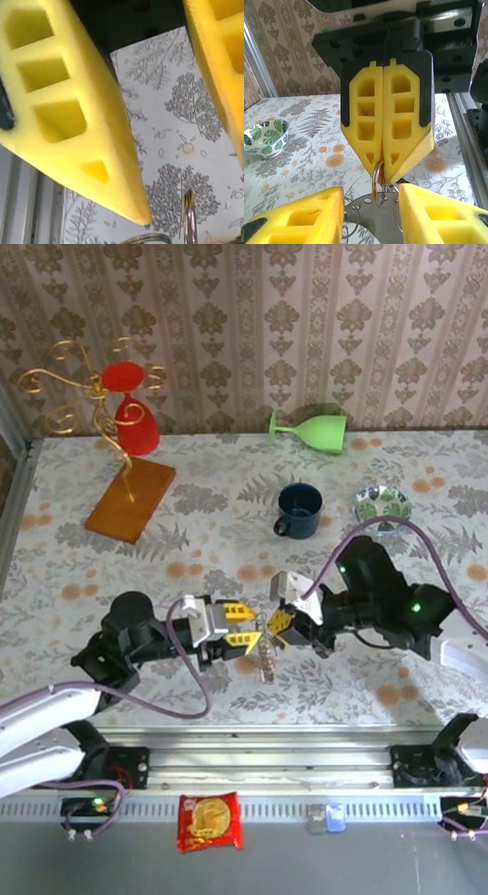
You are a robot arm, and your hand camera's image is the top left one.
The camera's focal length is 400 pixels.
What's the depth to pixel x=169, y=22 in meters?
0.150 metres
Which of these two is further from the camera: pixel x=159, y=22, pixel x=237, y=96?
pixel x=159, y=22
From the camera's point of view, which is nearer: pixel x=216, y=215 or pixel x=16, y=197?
pixel x=216, y=215
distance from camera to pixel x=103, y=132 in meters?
0.092 metres
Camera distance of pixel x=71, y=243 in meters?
0.302 metres
